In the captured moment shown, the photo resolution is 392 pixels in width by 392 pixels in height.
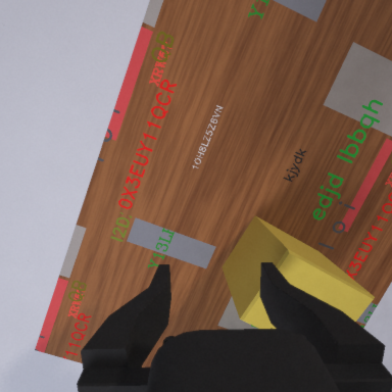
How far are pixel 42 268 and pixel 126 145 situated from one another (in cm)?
11.6

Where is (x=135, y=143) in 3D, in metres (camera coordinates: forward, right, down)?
(0.189, -0.043, -0.037)

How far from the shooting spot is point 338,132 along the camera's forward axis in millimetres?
198

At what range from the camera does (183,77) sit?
0.598 feet

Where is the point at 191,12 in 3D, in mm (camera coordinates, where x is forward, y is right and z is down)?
(174, -3, -119)

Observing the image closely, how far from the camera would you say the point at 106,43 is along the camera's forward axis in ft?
0.57

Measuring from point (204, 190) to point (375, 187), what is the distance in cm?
13.2

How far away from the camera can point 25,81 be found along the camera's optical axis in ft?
0.58

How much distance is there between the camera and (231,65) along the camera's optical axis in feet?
0.60

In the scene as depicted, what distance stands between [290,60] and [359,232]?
141mm

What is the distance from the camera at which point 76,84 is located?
0.587 feet

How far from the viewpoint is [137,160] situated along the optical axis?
0.630 feet

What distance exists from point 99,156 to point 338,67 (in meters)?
0.18

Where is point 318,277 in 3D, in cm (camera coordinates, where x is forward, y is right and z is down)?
(15.0, 6.8, 4.5)

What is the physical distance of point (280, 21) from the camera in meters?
0.18

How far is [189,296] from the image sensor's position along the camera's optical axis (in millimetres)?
219
